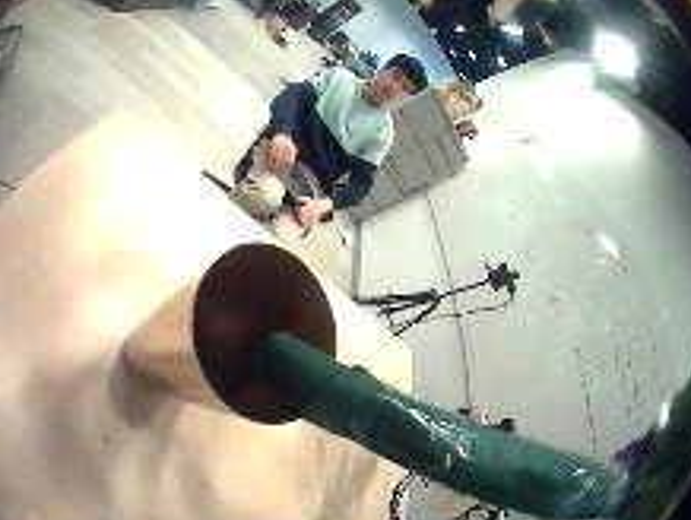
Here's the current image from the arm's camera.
Query: What is the Euclidean distance between the spot at pixel <397, 201> and the spot at pixel <150, 207>, in feet?
Result: Approximately 7.9 feet.
Query: i need the depth for the spot at pixel <131, 340>
In feet, please.
Result: Approximately 0.6 feet.
Query: Out of the spot at pixel <150, 207> and the spot at pixel <492, 210>, which is closer in?
Result: The spot at pixel <150, 207>.
Query: Which is the more distant of the spot at pixel <223, 315> and the spot at pixel <423, 258>?
Result: The spot at pixel <423, 258>.
Query: Which has the lower depth value, the spot at pixel <397, 201> or the spot at pixel <448, 353>?
Result: The spot at pixel <448, 353>.
